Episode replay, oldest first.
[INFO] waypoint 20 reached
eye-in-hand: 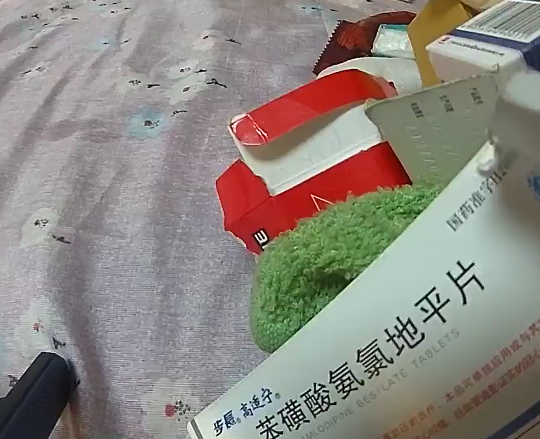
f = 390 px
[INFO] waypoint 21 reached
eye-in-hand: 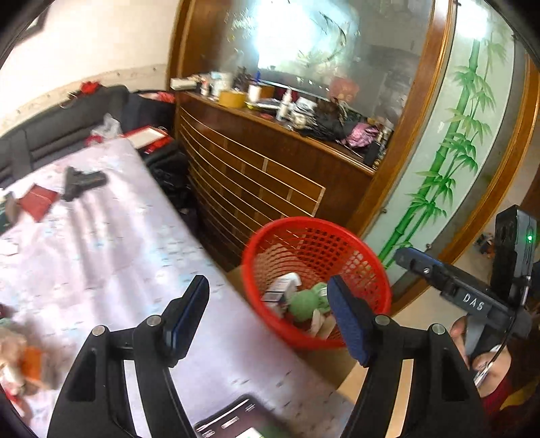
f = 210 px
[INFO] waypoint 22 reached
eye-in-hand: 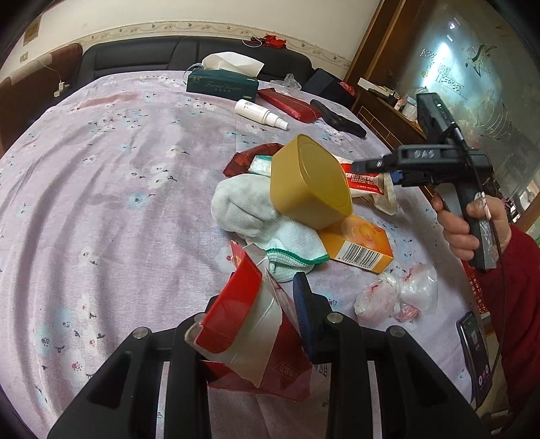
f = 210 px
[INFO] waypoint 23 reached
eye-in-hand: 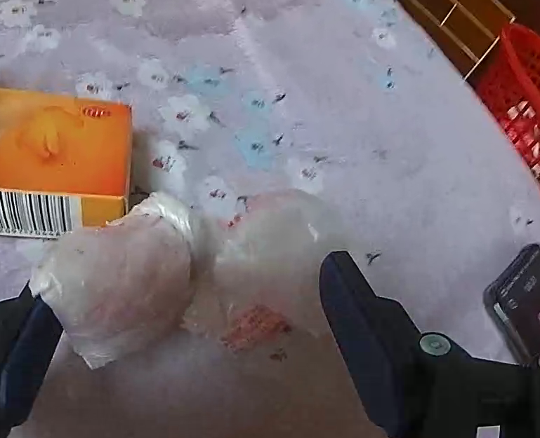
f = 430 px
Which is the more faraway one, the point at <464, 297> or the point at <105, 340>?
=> The point at <464, 297> is the farther one.
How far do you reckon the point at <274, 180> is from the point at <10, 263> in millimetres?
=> The distance is about 113 mm.
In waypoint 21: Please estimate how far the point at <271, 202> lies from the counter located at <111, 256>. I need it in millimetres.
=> Around 535 mm.
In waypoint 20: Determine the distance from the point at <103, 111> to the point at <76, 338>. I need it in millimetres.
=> It's about 118 mm.
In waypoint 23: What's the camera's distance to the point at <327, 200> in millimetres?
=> The point at <327, 200> sits about 195 mm away.
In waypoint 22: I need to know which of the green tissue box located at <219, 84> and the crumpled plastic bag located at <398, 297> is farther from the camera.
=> The green tissue box, it's more distant.
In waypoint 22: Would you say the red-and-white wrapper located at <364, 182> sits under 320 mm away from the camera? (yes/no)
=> Yes.
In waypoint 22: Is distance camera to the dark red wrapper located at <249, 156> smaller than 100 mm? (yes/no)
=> No.
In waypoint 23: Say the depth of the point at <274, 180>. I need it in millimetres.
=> Its depth is about 188 mm.
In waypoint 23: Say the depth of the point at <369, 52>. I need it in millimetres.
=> It's 267 mm away.
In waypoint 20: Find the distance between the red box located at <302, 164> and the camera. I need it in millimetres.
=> It's about 105 mm away.
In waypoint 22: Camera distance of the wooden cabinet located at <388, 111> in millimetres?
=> About 841 mm from the camera.
